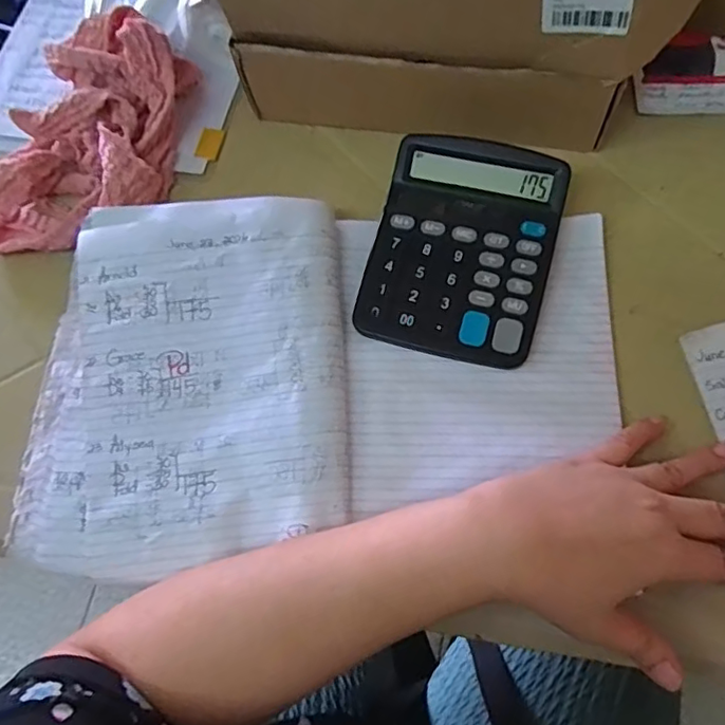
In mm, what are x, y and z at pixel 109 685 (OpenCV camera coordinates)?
(-122, 157, 297)

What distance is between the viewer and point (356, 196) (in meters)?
0.463

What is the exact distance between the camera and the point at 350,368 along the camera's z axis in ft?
1.308

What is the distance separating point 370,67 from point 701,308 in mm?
274

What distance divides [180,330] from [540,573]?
26.3cm

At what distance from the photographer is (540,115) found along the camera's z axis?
1.393ft

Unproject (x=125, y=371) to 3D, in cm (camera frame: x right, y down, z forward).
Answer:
(-15.1, 0.6, 39.5)

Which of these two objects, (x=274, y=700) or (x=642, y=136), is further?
(x=642, y=136)

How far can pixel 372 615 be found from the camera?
0.287 meters

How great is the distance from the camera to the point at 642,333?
1.285 feet

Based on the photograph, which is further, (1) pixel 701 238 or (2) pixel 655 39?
(1) pixel 701 238

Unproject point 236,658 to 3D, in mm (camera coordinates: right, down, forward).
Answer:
(-60, 141, 289)

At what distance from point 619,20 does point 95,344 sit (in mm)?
375

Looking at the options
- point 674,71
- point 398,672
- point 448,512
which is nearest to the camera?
point 448,512

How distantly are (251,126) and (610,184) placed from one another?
27.8cm

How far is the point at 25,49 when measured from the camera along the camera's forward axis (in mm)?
542

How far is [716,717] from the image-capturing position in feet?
2.892

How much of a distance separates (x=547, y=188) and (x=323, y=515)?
0.256 m

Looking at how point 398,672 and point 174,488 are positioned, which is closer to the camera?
point 174,488

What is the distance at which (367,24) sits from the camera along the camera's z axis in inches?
15.81

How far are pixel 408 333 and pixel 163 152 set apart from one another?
0.797ft

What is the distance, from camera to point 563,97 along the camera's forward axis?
416 millimetres

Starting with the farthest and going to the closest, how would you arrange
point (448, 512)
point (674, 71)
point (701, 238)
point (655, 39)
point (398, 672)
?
point (398, 672)
point (674, 71)
point (701, 238)
point (655, 39)
point (448, 512)
